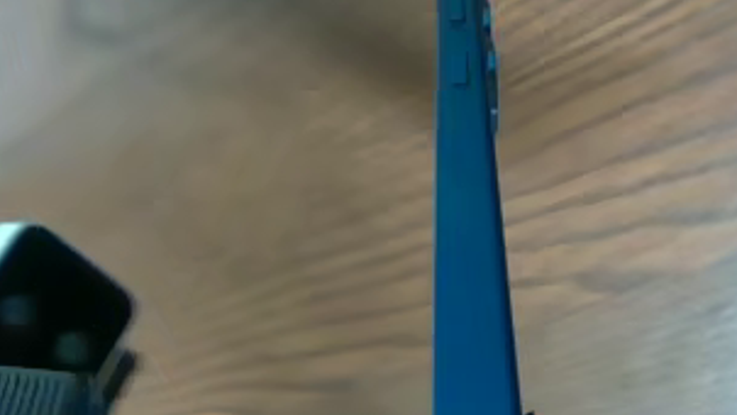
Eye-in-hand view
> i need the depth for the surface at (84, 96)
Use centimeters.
49.0
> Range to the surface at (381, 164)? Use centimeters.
35.4
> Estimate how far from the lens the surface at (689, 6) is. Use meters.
0.250
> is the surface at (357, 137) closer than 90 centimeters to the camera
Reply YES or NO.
YES
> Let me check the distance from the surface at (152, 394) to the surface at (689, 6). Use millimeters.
411
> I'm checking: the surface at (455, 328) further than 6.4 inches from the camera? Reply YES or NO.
NO
